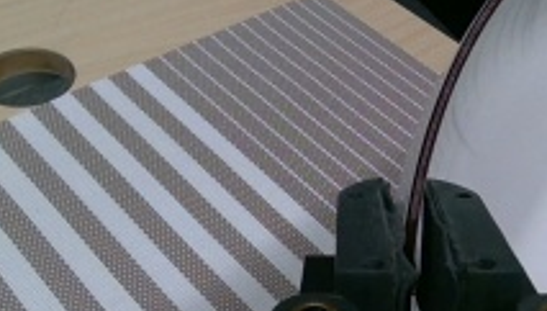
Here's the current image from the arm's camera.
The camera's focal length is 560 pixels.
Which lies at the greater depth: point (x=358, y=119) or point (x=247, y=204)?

point (x=358, y=119)

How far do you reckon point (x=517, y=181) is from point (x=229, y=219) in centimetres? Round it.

My estimate is 17 centimeters.

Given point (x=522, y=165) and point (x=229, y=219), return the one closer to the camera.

That's point (x=522, y=165).

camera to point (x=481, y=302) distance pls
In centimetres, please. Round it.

Depth: 7 centimeters.

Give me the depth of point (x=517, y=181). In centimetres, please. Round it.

Approximately 13 centimeters.

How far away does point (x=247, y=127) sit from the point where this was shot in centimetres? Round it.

That's 32 centimeters.

